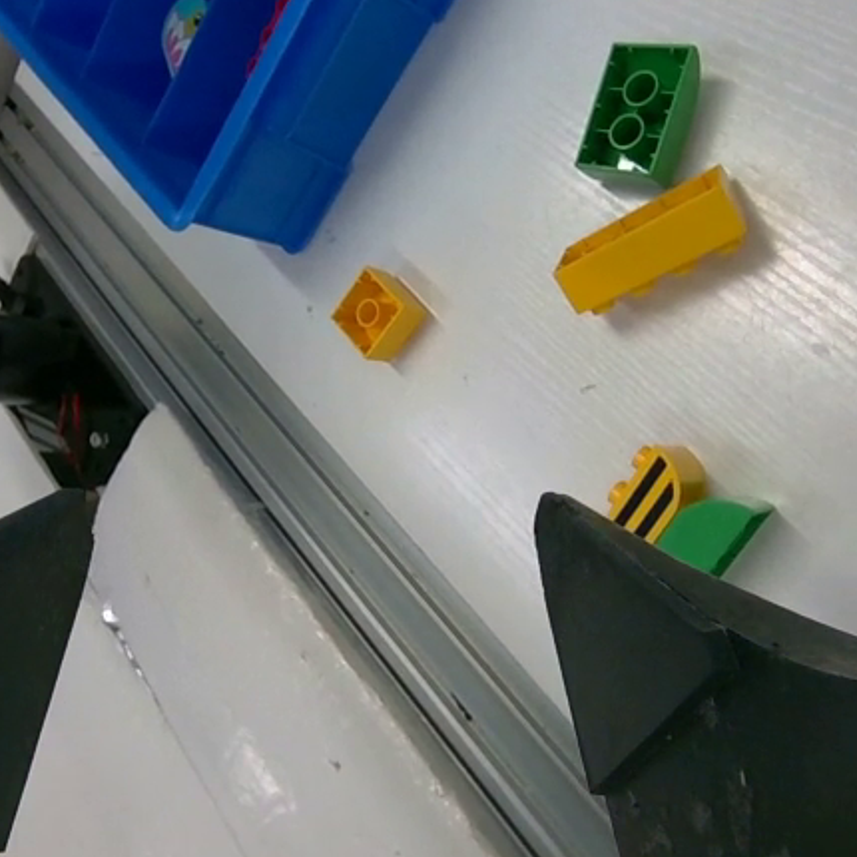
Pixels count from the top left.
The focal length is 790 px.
the bright-blue divided plastic tray vs the small green plastic brick seen at (648,96), which is further away
[a] the small green plastic brick
[b] the bright-blue divided plastic tray
-> [b] the bright-blue divided plastic tray
Say how far the bright-blue divided plastic tray seen at (228,148) is from the small green plastic brick seen at (648,96).
[a] 26 cm
[b] 17 cm
-> [b] 17 cm
Before I do anything, I need to know how wide the small green plastic brick seen at (648,96) is.
[a] 4 cm
[b] 5 cm
-> [a] 4 cm
